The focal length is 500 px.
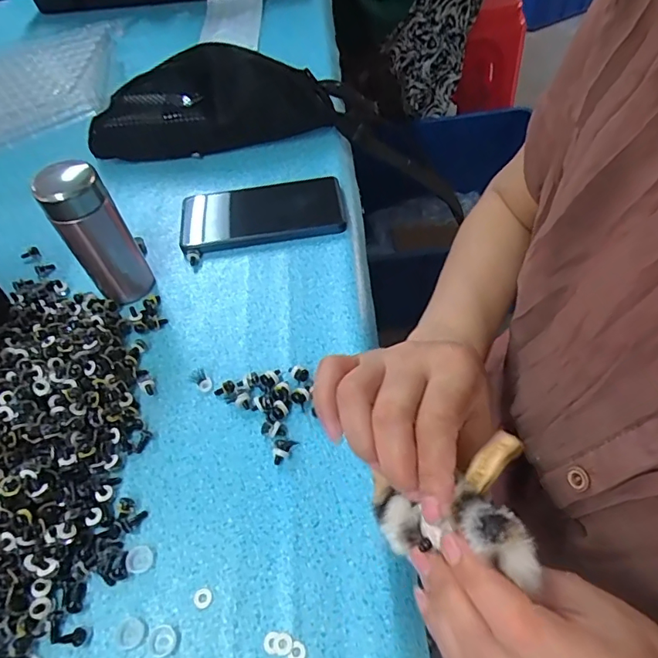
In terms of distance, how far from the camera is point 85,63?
61.1cm

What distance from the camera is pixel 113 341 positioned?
0.42 m

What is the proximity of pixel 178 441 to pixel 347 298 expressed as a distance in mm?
188

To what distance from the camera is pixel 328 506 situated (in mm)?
344

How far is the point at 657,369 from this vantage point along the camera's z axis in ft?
0.76

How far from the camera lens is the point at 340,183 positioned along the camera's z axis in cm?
54.1

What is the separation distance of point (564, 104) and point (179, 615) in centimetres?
39.6

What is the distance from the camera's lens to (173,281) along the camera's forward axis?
48.0cm

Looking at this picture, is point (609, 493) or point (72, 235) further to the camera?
point (72, 235)

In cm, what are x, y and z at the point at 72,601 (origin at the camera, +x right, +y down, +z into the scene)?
(-16.3, 17.4, 31.6)

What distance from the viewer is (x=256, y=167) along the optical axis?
57.3cm

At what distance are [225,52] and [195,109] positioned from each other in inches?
3.22

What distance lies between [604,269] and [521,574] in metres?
0.17

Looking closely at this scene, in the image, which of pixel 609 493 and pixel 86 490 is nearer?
pixel 609 493

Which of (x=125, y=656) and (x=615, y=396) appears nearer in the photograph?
(x=615, y=396)

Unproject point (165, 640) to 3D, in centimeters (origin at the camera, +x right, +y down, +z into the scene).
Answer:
(-10.0, 19.1, 30.4)

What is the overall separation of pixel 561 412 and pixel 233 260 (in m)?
0.33

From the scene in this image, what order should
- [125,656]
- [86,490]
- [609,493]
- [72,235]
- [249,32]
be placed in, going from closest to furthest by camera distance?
[609,493]
[125,656]
[86,490]
[72,235]
[249,32]

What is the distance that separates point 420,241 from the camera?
58.58 inches

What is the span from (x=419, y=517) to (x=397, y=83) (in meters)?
1.45

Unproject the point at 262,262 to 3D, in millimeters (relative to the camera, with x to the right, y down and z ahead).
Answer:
(-65, -65, 487)

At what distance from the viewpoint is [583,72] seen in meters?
0.28

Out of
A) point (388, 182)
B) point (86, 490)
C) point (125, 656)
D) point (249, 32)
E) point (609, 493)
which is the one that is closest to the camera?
point (609, 493)
